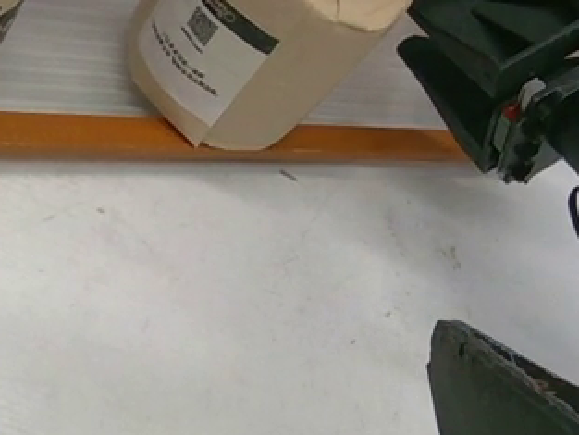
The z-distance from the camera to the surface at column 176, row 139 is 41.7cm.
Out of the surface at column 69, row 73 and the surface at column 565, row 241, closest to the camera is the surface at column 69, row 73.
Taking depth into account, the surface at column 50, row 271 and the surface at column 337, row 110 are 22.5cm apart.
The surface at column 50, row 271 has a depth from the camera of 37.4cm.
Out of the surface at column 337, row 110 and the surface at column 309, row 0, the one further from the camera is the surface at column 337, row 110.
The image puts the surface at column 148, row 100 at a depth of 40.9cm.
